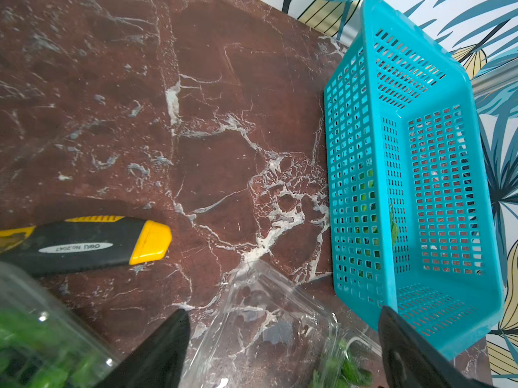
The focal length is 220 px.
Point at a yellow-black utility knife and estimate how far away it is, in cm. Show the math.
Location: (79, 244)
Edges: (68, 219), (75, 271)
Apparent size = √((75 - 68)² + (271 - 219)²) = 52 px
Actual size ≈ 3.4 cm
Depth = focal length × actual size / apparent size = 220 × 3.4 / 52 = 14.4 cm
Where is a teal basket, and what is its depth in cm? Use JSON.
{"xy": [405, 159], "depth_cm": 40.7}
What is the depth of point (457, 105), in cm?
35.5
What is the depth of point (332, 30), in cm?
37.1
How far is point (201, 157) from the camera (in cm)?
22.0
